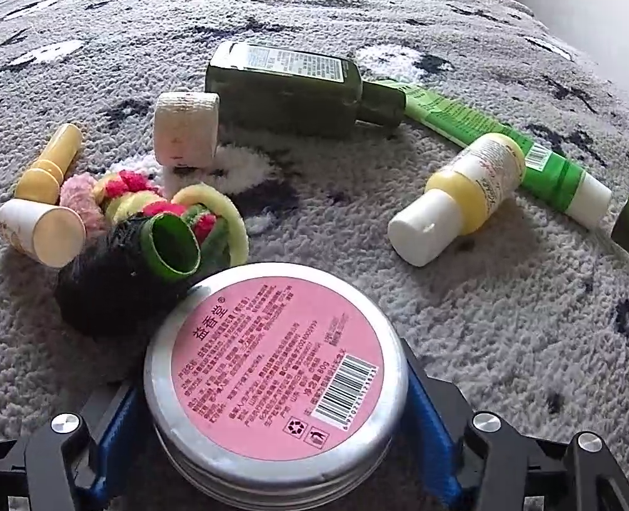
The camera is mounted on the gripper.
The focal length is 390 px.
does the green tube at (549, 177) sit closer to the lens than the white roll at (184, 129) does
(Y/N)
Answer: N
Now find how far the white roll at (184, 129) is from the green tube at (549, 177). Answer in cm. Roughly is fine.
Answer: about 18 centimeters
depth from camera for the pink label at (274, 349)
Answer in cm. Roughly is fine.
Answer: about 9 centimeters
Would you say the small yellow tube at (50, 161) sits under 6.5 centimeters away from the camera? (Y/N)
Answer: N
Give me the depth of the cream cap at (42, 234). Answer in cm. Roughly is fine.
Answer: about 10 centimeters
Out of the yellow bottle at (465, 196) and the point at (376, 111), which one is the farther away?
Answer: the point at (376, 111)
